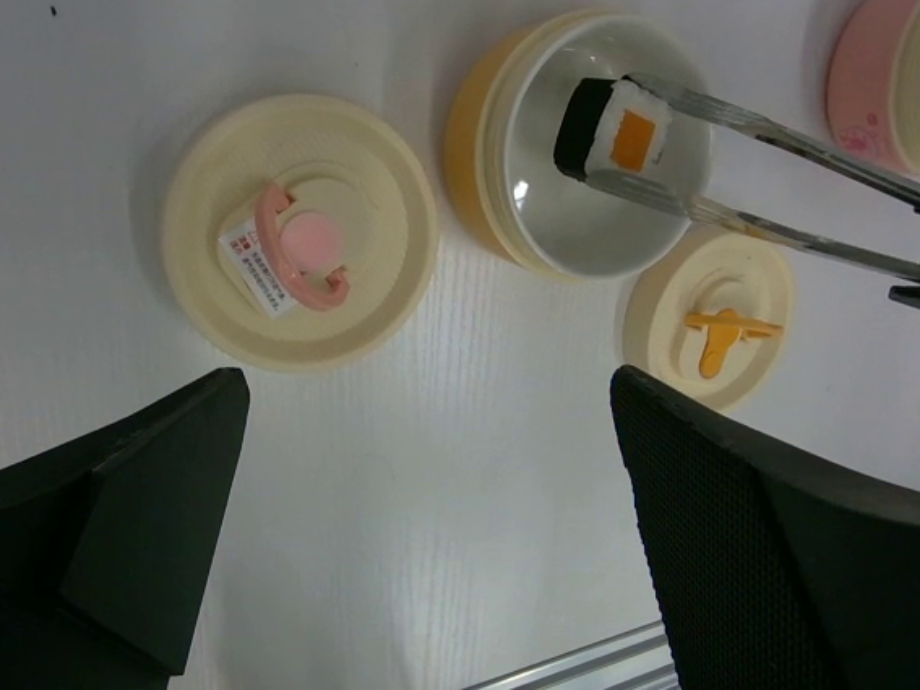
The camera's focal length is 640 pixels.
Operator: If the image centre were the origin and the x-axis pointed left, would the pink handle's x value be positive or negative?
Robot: positive
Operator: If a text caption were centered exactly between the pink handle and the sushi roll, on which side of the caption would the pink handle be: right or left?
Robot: left
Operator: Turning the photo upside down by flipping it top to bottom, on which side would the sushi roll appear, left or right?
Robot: right
